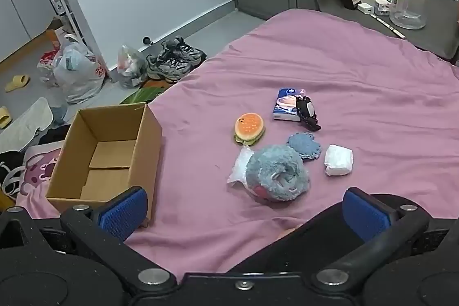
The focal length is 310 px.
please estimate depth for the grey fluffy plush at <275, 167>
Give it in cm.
Roughly 39.5 centimeters
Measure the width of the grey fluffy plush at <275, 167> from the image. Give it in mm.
Roughly 88 millimeters
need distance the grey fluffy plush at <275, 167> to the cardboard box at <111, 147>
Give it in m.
Roughly 0.347 meters
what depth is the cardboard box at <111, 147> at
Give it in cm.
Roughly 56.4 centimeters
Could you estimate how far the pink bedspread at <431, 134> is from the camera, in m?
Roughly 0.463 meters
